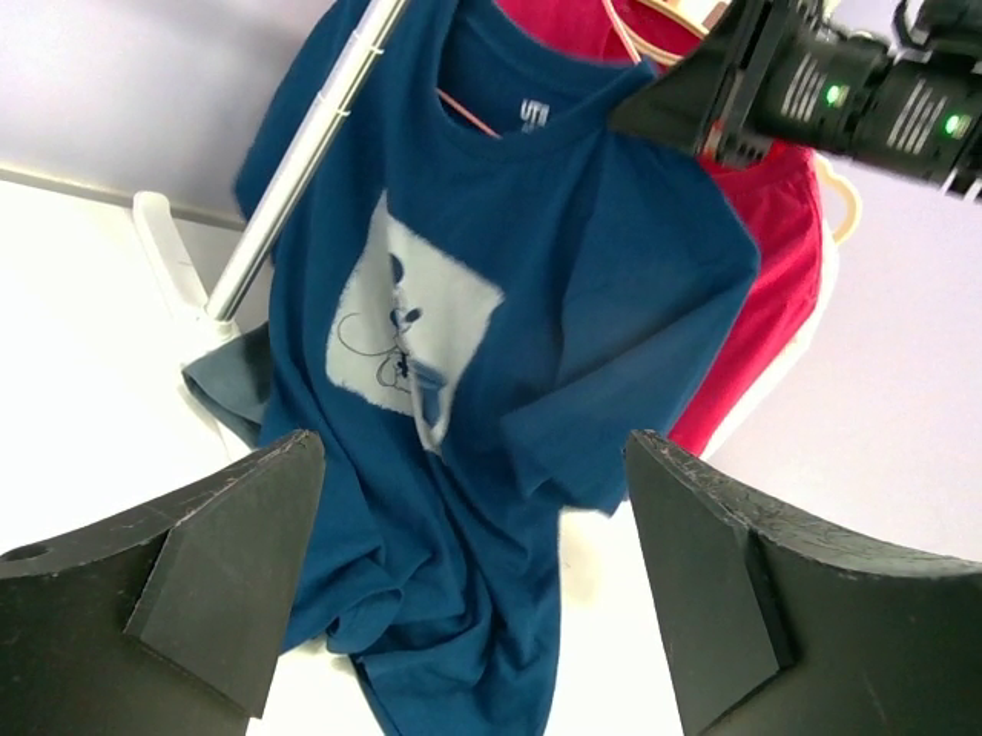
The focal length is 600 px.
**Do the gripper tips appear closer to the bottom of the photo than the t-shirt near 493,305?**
Yes

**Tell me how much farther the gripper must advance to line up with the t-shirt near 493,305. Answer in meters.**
0.271 m

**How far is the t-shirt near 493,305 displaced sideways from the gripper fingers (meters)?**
Right: 0.005 m

